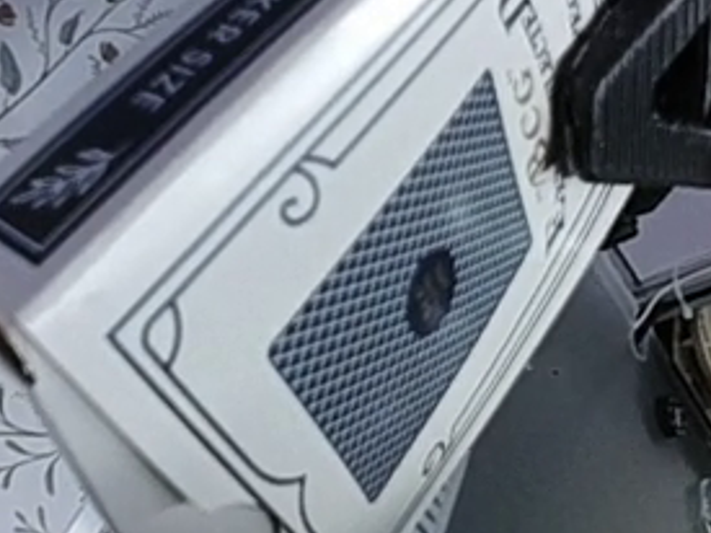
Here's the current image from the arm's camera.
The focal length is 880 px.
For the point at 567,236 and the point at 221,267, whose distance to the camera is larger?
the point at 567,236
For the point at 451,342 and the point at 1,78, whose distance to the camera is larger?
the point at 1,78
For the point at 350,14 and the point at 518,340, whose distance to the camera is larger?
the point at 518,340
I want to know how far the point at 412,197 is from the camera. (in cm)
~8.6 centimeters
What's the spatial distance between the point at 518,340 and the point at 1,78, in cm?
~28.3 centimeters
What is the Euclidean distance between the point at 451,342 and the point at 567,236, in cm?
~2.7 centimeters
